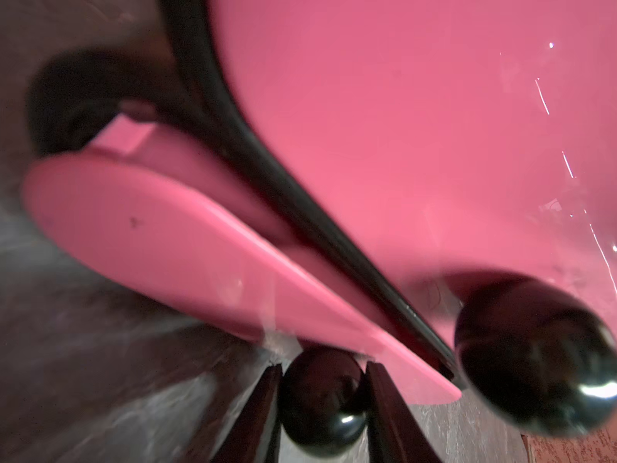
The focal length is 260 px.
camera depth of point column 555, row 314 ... 51 mm
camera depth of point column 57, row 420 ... 66 mm
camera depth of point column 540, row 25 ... 29 mm
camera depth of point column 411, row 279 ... 66 mm
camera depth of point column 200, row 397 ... 91 mm
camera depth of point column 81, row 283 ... 77 mm
